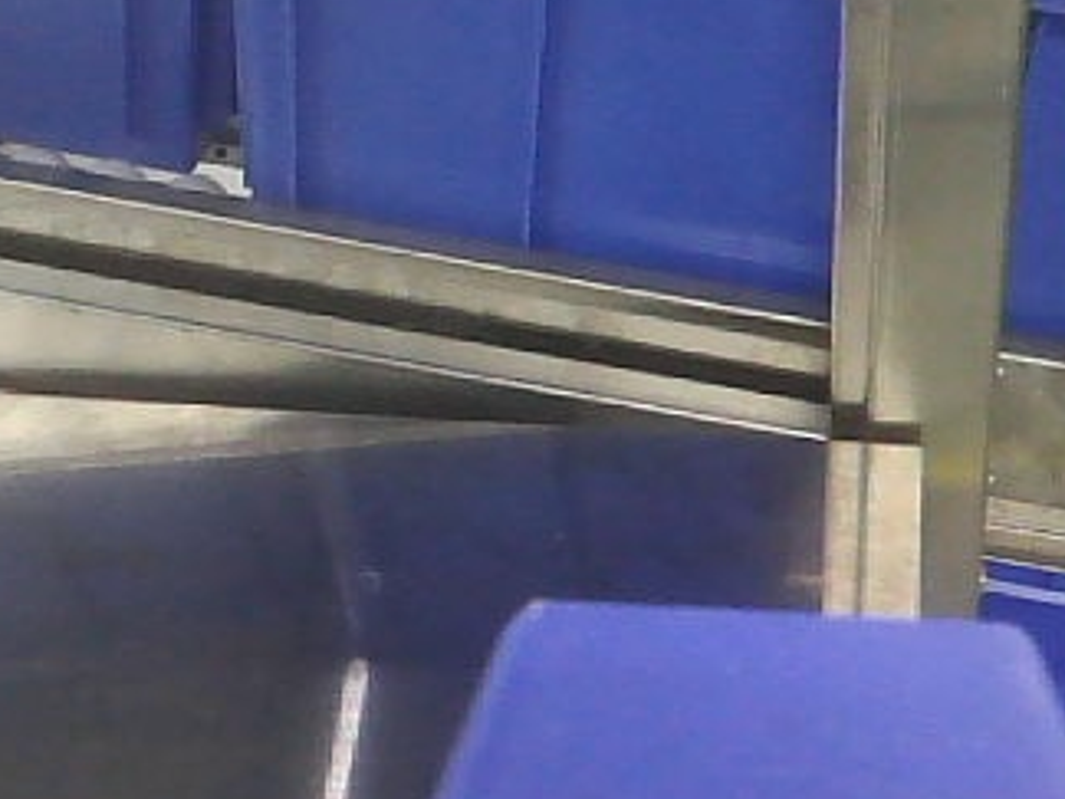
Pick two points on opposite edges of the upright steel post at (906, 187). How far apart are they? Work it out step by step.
Real span ≈ 6.0 cm
Edge pixels: (839, 184), (1010, 192)
Apparent span = √((1010 − 839)² + (192 − 184)²) = 171 px
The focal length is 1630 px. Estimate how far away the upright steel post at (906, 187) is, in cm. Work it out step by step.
Distance from the camera = focal length × real span ÷ apparent span = 1630 × 6.0 ÷ 171 = 57.2 cm
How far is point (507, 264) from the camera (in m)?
0.663
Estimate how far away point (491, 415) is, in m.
0.648
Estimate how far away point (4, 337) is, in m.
0.650
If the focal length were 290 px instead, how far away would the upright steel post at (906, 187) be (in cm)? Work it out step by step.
Distance from the camera = focal length × real span ÷ apparent span = 290 × 6.0 ÷ 171 = 10.2 cm
